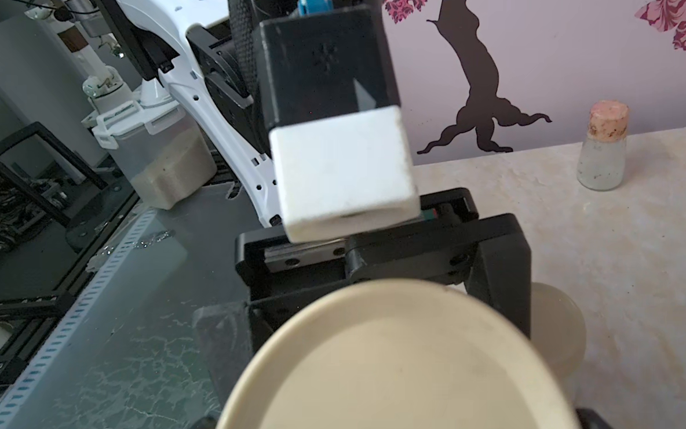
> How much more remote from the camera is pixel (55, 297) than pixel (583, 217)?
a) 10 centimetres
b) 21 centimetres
b
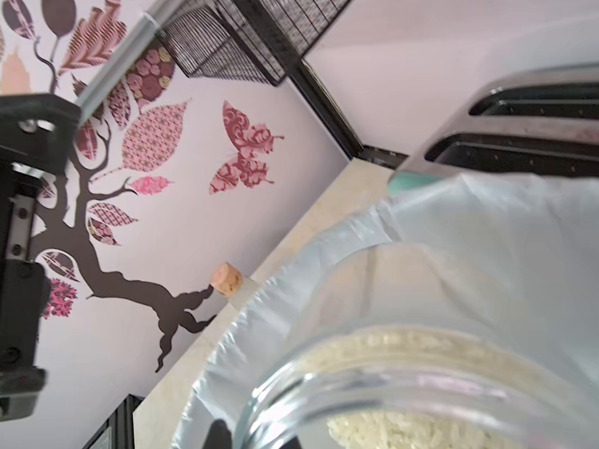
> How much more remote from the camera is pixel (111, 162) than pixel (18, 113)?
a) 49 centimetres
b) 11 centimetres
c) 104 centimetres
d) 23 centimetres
a
